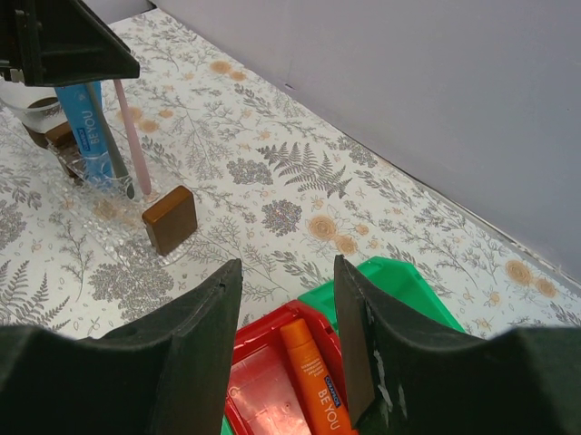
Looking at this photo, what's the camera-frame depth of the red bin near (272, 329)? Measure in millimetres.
370mm
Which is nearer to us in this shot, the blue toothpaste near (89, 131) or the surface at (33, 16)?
The surface at (33, 16)
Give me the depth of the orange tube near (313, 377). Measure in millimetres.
348mm
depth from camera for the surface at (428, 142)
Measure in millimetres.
555mm
